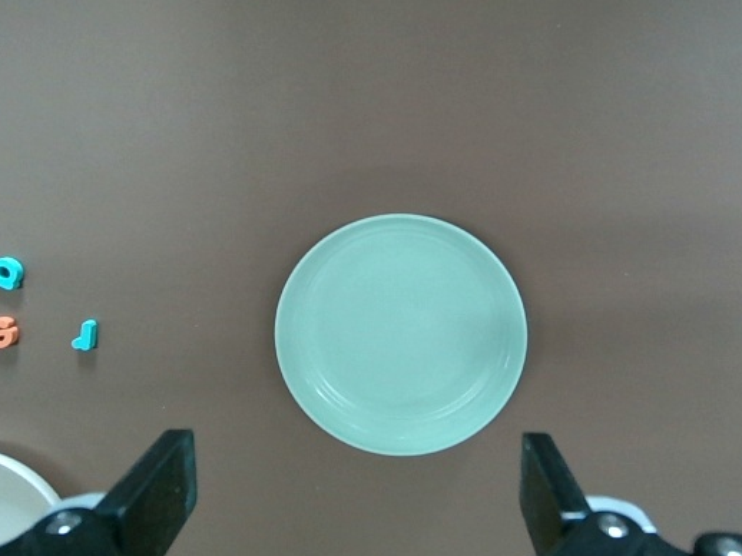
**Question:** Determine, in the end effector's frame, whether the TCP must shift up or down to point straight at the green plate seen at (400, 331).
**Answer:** down

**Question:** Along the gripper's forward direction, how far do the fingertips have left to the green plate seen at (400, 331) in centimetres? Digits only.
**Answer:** 28.9

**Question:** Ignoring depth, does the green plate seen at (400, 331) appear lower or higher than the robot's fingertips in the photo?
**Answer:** Higher.

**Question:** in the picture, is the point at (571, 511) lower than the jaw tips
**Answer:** Yes.

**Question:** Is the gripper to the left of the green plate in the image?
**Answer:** Yes.

